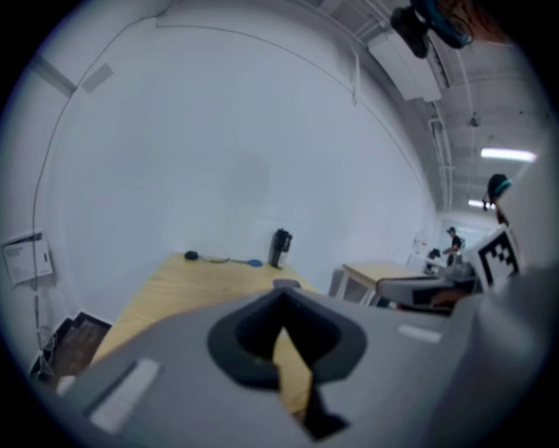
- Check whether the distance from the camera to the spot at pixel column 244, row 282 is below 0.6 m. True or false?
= True
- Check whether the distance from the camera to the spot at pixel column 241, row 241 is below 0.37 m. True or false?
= False
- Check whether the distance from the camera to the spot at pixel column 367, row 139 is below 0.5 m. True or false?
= False
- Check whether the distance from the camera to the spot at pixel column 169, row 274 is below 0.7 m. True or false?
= True
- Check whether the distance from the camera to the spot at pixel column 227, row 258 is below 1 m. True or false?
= True
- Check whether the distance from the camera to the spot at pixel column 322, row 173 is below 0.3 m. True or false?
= False
